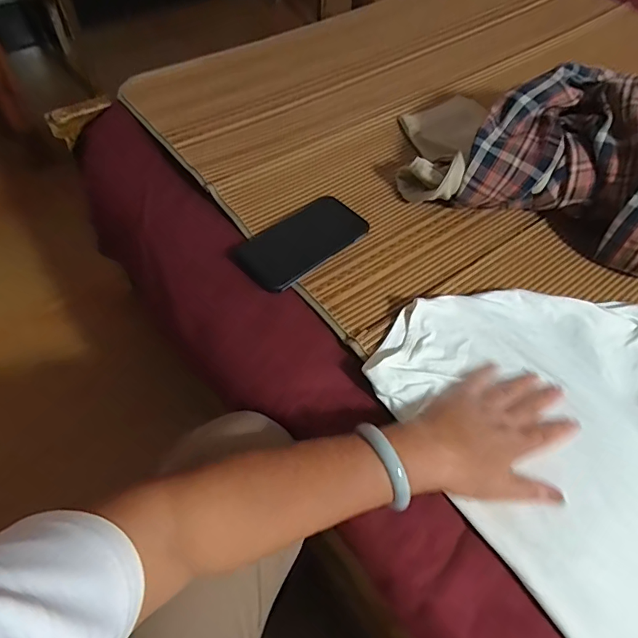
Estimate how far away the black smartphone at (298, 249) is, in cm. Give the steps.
Edges: (248, 275), (349, 207)
Physical span parallel to the image plane: about 14.8 cm
Span in the image = sqrt((349 - 248)^2 + (275 - 207)^2) = 122 px
Focal length: about 460 px
Distance = focal length * physical span / span in the image = 460 * 14.8 / 122 = 55.8 cm
